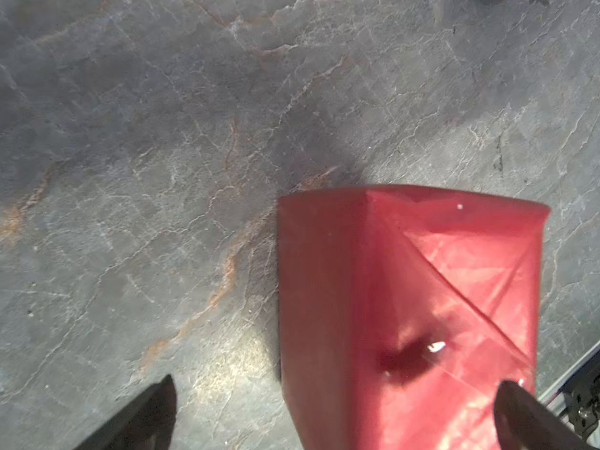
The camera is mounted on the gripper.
How far does the camera sit from the point at (519, 293)?
113 mm
What's nearer the camera in this picture, the point at (144, 410) or the point at (195, 275)?
the point at (144, 410)
In this picture, how far from the camera is the point at (223, 440)?
230 mm
The point at (143, 46) is it farther from camera than the point at (454, 432)?
yes
Is the point at (163, 149) less than 300 mm from the camera?
yes
Estimate the distance that separates the point at (519, 293) and the point at (223, 440).
211 mm
Measure how far the point at (195, 275) and the point at (163, 149) are from each other.
74 mm
